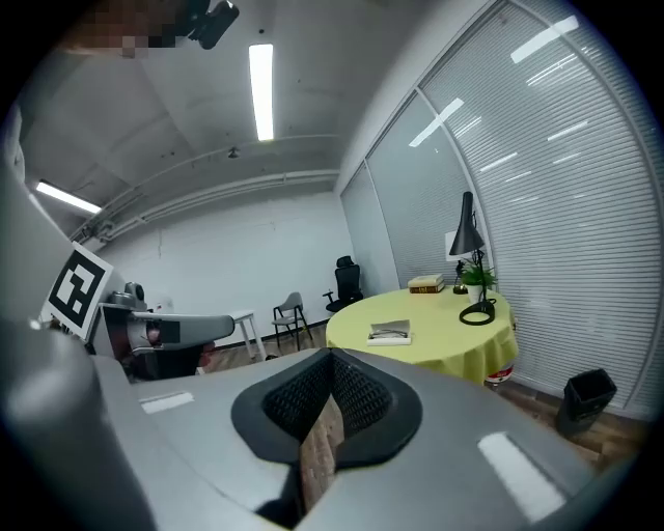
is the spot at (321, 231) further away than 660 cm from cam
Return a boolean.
False

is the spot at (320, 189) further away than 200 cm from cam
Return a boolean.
True

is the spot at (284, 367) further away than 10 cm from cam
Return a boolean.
False

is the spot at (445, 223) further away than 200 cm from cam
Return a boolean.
False

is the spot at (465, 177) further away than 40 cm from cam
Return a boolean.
True

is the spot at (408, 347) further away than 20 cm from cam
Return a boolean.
True

